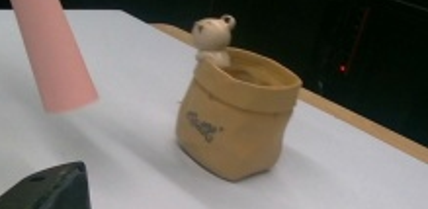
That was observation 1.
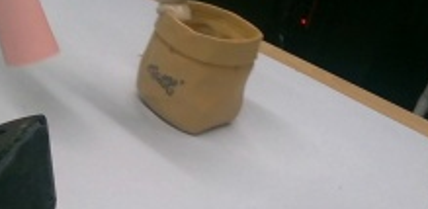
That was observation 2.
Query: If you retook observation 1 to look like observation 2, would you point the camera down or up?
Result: down
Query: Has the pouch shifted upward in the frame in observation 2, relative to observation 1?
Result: yes
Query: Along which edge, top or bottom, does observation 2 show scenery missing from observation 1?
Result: bottom
